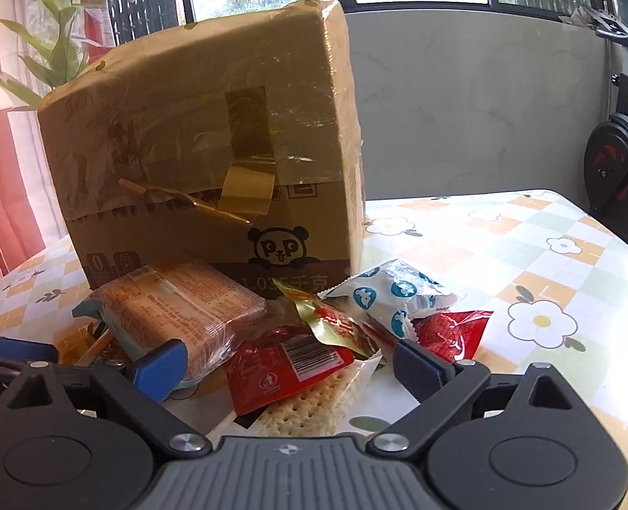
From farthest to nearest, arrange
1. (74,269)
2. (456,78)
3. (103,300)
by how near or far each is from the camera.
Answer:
(456,78)
(74,269)
(103,300)

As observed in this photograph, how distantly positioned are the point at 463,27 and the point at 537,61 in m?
0.394

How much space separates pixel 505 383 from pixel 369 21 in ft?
4.946

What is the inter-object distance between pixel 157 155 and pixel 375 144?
1323 millimetres

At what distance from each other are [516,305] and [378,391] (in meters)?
0.130

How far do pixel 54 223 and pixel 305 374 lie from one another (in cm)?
71.2

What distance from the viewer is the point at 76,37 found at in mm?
575

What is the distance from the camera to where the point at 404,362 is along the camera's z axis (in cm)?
11.3

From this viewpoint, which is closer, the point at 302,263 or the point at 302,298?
the point at 302,298

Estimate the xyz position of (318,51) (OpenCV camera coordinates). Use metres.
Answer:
(0.005, -0.127, 0.191)

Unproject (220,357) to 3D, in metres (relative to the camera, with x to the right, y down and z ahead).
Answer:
(-0.052, 0.058, 0.185)

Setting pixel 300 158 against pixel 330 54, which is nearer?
pixel 330 54

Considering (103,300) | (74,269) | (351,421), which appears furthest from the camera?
(74,269)

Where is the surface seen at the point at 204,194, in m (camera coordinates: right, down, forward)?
(-0.080, -0.045, 0.245)

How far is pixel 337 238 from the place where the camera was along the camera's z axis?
0.808ft

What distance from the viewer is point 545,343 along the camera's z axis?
18.5cm

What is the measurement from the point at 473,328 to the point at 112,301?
22.3 cm

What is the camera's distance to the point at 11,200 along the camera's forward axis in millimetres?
481

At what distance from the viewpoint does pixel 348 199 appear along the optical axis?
238mm

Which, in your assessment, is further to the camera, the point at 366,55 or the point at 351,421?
the point at 366,55

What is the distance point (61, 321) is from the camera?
0.289 metres

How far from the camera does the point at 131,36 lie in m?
1.421

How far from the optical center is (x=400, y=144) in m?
1.427
